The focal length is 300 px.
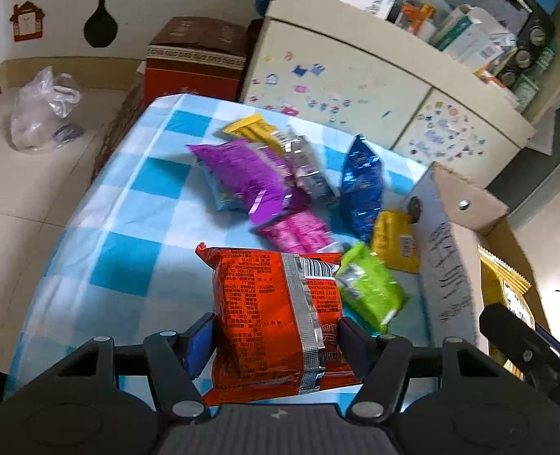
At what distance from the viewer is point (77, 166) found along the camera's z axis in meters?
0.60

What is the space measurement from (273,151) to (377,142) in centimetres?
23.8

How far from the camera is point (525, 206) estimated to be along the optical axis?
494 millimetres

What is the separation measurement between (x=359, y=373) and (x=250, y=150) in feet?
0.80

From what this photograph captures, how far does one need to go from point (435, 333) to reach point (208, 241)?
0.800 ft

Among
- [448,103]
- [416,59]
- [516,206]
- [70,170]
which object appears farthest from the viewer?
[70,170]

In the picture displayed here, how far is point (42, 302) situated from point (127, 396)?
0.20 m

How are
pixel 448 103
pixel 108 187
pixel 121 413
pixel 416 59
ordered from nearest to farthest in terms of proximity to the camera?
1. pixel 121 413
2. pixel 108 187
3. pixel 416 59
4. pixel 448 103

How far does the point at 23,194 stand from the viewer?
0.51m

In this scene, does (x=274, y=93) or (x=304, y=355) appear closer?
(x=304, y=355)

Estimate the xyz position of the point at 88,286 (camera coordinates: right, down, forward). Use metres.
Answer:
(-0.156, 0.045, 0.208)

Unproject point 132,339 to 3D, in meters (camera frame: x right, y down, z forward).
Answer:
(-0.111, 0.082, 0.196)

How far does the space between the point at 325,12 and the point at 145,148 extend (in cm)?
28.7

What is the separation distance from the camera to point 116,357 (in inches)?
3.09

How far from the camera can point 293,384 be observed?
117 mm

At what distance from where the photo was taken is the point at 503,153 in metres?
0.47

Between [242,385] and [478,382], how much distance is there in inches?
3.54

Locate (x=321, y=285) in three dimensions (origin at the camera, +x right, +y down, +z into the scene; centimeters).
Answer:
(2.0, 2.7, 14.1)

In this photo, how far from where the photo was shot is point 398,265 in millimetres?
317

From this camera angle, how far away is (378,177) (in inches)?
11.33

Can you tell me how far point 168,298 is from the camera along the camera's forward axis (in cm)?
22.6

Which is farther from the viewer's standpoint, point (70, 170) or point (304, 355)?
point (70, 170)
